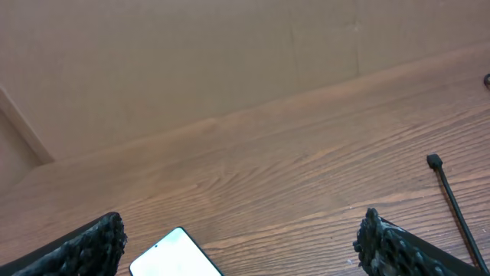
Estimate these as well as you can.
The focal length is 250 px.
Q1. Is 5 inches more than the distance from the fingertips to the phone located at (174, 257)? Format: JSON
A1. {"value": false}

